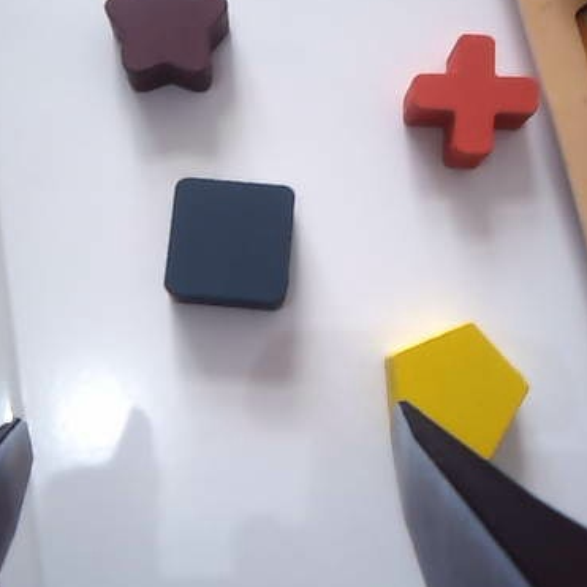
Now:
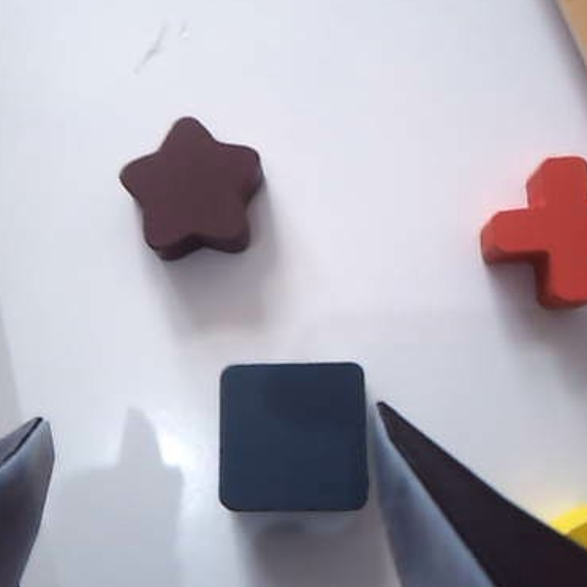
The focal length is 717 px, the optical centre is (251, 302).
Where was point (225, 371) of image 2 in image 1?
[179, 182]
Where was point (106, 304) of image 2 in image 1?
[81, 124]
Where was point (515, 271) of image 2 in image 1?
[428, 134]
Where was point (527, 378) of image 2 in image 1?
[427, 219]
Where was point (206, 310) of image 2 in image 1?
[167, 138]
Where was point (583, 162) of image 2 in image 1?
[491, 40]
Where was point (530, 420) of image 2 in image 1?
[425, 252]
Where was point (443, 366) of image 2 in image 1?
[361, 203]
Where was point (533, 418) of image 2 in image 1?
[427, 251]
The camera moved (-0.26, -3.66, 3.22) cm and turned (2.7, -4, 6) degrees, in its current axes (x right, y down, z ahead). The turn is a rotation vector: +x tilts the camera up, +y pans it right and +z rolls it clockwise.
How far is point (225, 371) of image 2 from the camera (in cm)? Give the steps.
In image 1: (179, 182)
Lens distortion: small
Without the rotation = (179, 182) rotated by (-2.7, 4, -6) degrees = (219, 222)
Parallax in y = 222 - 371 = -149 px
Pixels from centre = 222 - 302 = -80 px
Depth = (focal length × move down - pixels from centre × move ahead) / parallax = (717 × (-3.66) - (-80) × 3.22) / (-149) = (-2624.22 - (-257.6)) / (-149) = -2366.62 / (-149) = 15.9 cm
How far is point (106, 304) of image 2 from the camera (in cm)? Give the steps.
In image 1: (81, 124)
Lens distortion: small
Without the rotation = (81, 124) rotated by (-2.7, 4, -6) degrees = (119, 177)
Parallax in y = 177 - 304 = -127 px
Pixels from centre = 177 - 302 = -125 px
Depth = (focal length × move down - pixels from centre × move ahead) / parallax = (717 × (-3.66) - (-125) × 3.22) / (-127) = (-2624.22 - (-402.5)) / (-127) = -2221.72 / (-127) = 17.5 cm
